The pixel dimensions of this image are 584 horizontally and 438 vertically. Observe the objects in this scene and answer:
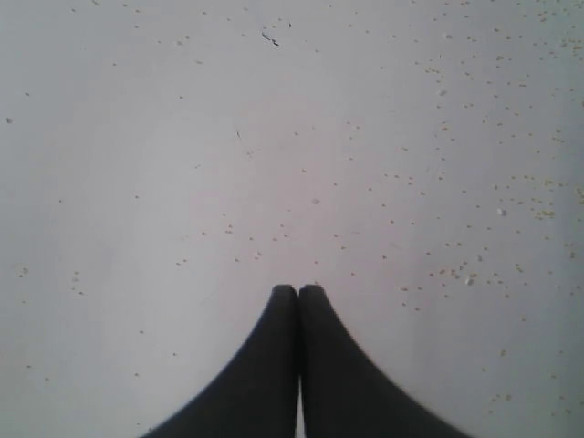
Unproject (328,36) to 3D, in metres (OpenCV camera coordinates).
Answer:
(0.026, -0.111, 0.310)

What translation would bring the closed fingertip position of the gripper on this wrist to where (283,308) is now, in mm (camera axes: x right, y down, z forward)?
(-3, -7, -20)

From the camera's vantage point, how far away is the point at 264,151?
0.30 m

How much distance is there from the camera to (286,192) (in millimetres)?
300

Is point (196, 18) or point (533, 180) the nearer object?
point (533, 180)

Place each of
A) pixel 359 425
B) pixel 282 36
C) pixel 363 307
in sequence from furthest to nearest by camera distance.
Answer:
1. pixel 282 36
2. pixel 363 307
3. pixel 359 425

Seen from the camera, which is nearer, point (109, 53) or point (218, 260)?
point (218, 260)

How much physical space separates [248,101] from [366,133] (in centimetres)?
8.3

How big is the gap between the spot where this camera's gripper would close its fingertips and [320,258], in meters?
0.18

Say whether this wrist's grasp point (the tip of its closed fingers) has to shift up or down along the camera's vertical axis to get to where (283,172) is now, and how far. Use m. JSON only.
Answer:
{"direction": "up", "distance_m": 0.050}

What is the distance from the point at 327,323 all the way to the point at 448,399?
0.23 m

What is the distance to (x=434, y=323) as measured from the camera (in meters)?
0.28

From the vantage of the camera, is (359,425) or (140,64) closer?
(359,425)

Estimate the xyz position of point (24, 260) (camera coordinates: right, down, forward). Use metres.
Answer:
(-0.180, 0.042, 0.308)

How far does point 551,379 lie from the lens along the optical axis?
0.909 ft

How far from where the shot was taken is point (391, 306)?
0.945ft

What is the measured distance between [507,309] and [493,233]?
4.8cm

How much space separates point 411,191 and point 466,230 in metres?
0.04

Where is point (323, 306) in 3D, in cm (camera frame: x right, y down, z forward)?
(0.8, 2.4, 10.2)

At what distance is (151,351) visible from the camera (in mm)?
296

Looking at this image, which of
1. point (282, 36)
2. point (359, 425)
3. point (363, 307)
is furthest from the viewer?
point (282, 36)

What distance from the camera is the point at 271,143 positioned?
30.5cm

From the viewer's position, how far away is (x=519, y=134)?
0.29 m

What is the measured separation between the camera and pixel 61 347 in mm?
301

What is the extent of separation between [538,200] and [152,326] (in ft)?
0.86

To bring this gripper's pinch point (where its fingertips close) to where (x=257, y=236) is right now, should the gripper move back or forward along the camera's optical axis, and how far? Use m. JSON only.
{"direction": "forward", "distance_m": 0.179}

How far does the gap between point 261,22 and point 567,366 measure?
29.7 cm
